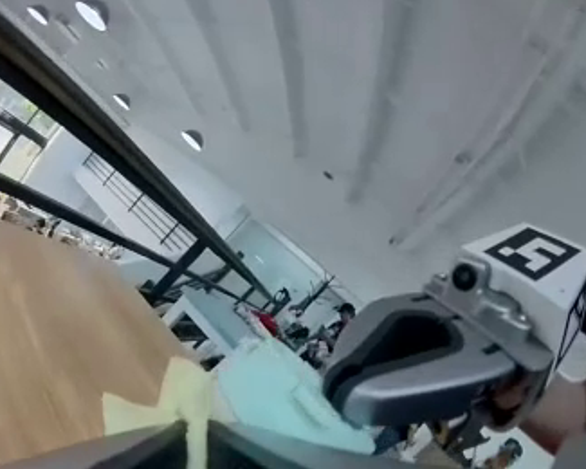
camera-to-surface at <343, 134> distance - 4.5 metres
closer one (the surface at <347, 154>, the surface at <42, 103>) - the surface at <42, 103>
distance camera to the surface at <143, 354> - 0.4 metres
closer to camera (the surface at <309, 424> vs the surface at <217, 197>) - the surface at <309, 424>
